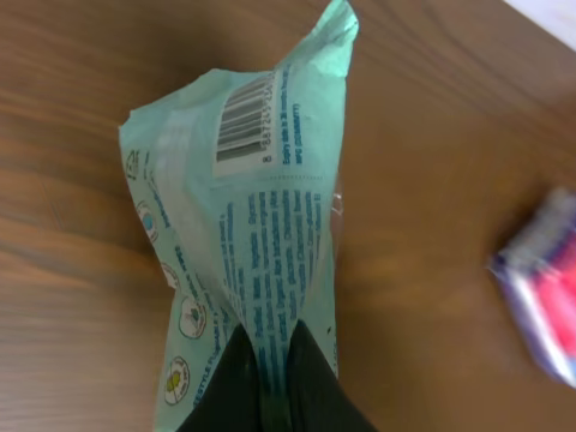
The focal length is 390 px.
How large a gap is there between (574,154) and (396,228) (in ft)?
1.103

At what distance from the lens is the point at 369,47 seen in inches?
12.95

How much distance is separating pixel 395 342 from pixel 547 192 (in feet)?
0.941

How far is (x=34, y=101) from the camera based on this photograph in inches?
7.41

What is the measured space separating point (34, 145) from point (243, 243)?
163 mm

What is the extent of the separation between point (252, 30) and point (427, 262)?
0.223 m

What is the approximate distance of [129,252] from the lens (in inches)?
7.93

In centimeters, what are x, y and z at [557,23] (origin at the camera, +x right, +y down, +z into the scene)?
(33.0, -23.7, 49.4)

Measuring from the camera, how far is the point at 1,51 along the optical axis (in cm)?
18.4

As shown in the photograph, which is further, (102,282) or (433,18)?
(433,18)

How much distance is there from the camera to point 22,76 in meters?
0.187

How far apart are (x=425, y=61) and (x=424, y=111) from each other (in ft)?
0.169

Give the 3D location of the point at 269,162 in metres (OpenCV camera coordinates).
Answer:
(-0.004, -0.011, 0.082)

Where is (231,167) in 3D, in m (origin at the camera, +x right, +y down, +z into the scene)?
(-0.013, -0.011, 0.086)

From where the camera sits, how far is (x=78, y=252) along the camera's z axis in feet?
0.619

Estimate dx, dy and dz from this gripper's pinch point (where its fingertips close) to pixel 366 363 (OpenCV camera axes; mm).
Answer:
(60, 67, 179)

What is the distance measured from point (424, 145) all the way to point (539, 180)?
18.5 cm

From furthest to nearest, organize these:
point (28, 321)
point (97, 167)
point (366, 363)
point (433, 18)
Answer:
1. point (433, 18)
2. point (366, 363)
3. point (97, 167)
4. point (28, 321)

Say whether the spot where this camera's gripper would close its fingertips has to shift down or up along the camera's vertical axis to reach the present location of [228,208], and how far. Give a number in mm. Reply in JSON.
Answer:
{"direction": "up", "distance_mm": 36}

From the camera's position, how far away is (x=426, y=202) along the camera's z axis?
335 mm

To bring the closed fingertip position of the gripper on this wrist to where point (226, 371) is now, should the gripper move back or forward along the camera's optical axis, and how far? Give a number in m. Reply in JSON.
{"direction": "back", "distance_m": 0.025}

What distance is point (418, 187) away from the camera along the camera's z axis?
33.3cm

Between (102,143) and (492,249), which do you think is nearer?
(102,143)

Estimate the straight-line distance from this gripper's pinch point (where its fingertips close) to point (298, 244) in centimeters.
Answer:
3.4

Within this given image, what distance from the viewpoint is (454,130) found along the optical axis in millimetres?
374

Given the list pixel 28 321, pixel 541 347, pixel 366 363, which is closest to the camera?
pixel 28 321

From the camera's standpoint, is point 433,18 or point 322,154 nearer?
point 322,154
